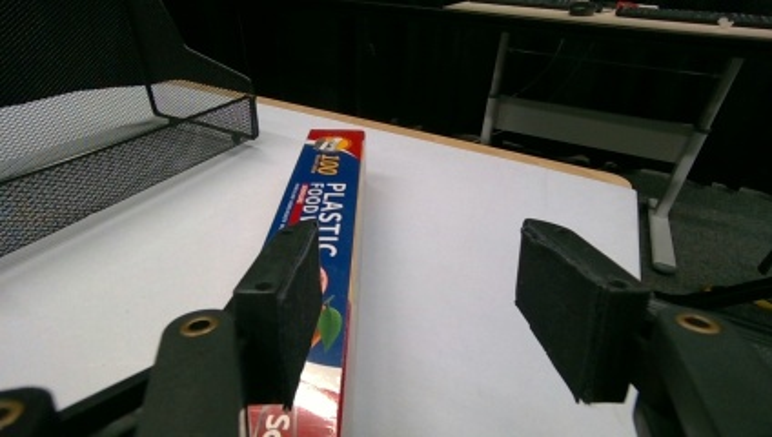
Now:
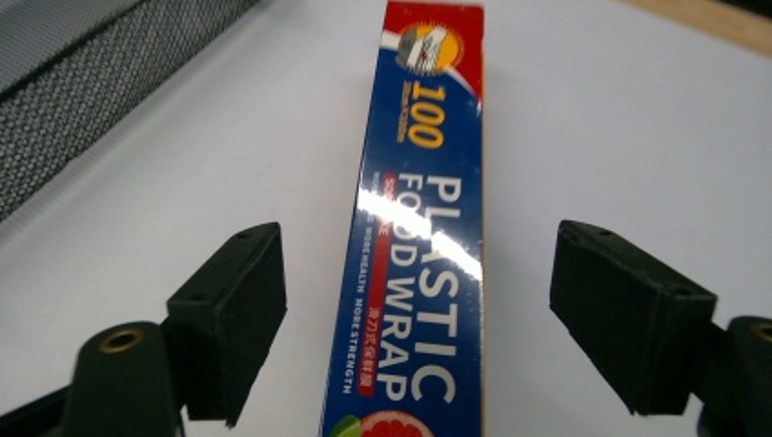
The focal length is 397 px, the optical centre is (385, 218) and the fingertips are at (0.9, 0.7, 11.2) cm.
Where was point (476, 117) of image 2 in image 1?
[357, 166]
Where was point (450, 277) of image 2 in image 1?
[336, 215]
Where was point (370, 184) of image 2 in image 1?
[293, 187]
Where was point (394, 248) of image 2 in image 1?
[305, 206]
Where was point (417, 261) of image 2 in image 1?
[318, 210]
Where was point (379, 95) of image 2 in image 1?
[302, 159]
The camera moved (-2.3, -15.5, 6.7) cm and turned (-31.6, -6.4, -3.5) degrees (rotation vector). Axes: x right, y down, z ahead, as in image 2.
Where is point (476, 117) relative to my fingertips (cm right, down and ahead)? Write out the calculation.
Same point in image 1: (357, 166)
Lens distortion: small
Corrected for the turn = (357, 166) rotated by (31.6, 6.4, 3.5) degrees = (413, -105)
Parallax in y = -105 − 117 = -222 px
Pixels from centre = -105 − 218 = -323 px
Depth = (focal length × move down − pixels from centre × move ahead) / parallax = (397 × (-15.5) − (-323) × 6.7) / (-222) = (-6153.5 − (-2164.1)) / (-222) = -3989.4 / (-222) = 18.0 cm
Right of the camera = (x − centre x) × depth / focal length = (476 − 385) × 18.0 / 397 = 4.1 cm
Down from the camera = (y − centre y) × depth / focal length = (117 − 218) × 18.0 / 397 = -4.6 cm
From the fingertips = (right, down, depth) − fingertips = (4.1, -4.6, 18.0) − (0.9, 0.7, 11.2) = (3.2, -5.3, 6.8) cm
Between the fingers? no
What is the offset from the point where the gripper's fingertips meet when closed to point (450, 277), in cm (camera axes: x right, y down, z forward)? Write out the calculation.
Same point in image 1: (336, 215)
Lens distortion: small
Corrected for the turn = (336, 215) rotated by (31.6, 6.4, 3.5) degrees = (385, -32)
Parallax in y = -32 − 277 = -309 px
Pixels from centre = -32 − 218 = -250 px
Depth = (focal length × move down − pixels from centre × move ahead) / parallax = (397 × (-15.5) − (-250) × 6.7) / (-309) = (-6153.5 − (-1675)) / (-309) = -4478.5 / (-309) = 14.5 cm
Right of the camera = (x − centre x) × depth / focal length = (450 − 385) × 14.5 / 397 = 2.4 cm
Down from the camera = (y − centre y) × depth / focal length = (277 − 218) × 14.5 / 397 = 2.2 cm
From the fingertips = (right, down, depth) − fingertips = (2.4, 2.2, 14.5) − (0.9, 0.7, 11.2) = (1.5, 1.5, 3.3) cm
Between the fingers? no
